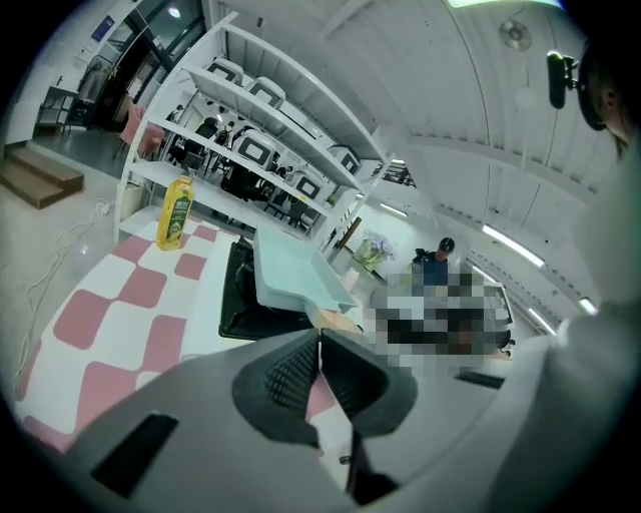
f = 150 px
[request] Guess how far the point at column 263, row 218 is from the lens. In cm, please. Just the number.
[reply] 141.0
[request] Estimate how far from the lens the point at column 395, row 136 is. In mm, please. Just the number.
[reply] 1750
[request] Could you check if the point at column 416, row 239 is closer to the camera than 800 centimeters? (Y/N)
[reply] Y
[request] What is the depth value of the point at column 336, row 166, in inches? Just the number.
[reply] 47.3
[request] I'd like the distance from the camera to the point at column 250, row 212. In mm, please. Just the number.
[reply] 1313
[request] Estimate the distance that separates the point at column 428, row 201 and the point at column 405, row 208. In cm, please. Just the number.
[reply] 153.6
